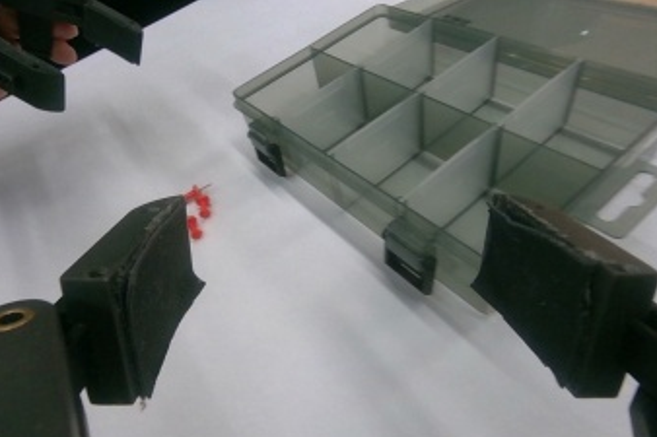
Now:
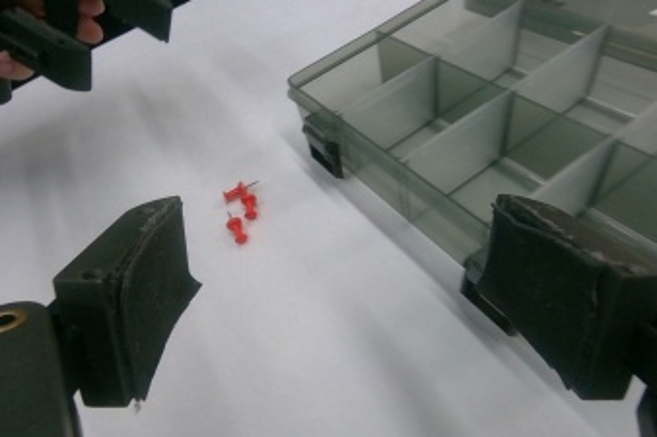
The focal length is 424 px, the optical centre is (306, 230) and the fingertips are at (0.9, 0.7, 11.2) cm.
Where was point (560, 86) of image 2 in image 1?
[465, 88]
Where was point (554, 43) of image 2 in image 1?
[461, 54]
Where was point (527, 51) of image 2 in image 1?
[441, 61]
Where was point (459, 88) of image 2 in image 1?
[383, 94]
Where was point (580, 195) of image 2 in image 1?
[479, 177]
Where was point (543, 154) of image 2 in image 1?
[452, 146]
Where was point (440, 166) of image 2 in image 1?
[366, 160]
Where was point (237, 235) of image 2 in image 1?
[193, 232]
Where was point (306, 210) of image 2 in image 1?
[254, 206]
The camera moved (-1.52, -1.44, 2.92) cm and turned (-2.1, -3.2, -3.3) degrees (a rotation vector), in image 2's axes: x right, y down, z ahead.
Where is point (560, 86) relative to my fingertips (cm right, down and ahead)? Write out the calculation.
Same point in image 1: (465, 88)
Lens distortion: small
With the camera's turn undone = (465, 88) rotated by (2.1, 3.2, 3.3) degrees = (504, 77)
Disparity in x = 504 − 560 = -56 px
Pixels from centre = 504 − 306 = 198 px
Depth = (focal length × move right − pixels from centre × move ahead) / disparity = (424 × (-1.52) − 198 × 2.92) / (-56) = (-644.48 − 578.16) / (-56) = -1222.64 / (-56) = 21.8 cm
Right of the camera ≈ 13.2 cm
Down from the camera ≈ -7.5 cm
From the fingertips = (right, down, depth) − fingertips = (13.2, -7.5, 21.8) − (0.9, 0.7, 11.2) = (12.3, -8.2, 10.6) cm
Is that point where the fingertips would close? no
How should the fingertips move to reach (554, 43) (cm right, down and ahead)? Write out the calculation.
Same point in image 1: (461, 54)
Lens distortion: small
With the camera's turn undone = (461, 54) rotated by (2.1, 3.2, 3.3) degrees = (502, 41)
Disparity in x = 502 − 554 = -52 px
Pixels from centre = 502 − 306 = 196 px
Depth = (focal length × move right − pixels from centre × move ahead) / disparity = (424 × (-1.52) − 196 × 2.92) / (-52) = (-644.48 − 572.32) / (-52) = -1216.8 / (-52) = 23.4 cm
Right of the camera ≈ 13.8 cm
Down from the camera ≈ -10.5 cm
From the fingertips = (right, down, depth) − fingertips = (13.8, -10.5, 23.4) − (0.9, 0.7, 11.2) = (12.9, -11.2, 12.2) cm
Is that point where the fingertips would close? no
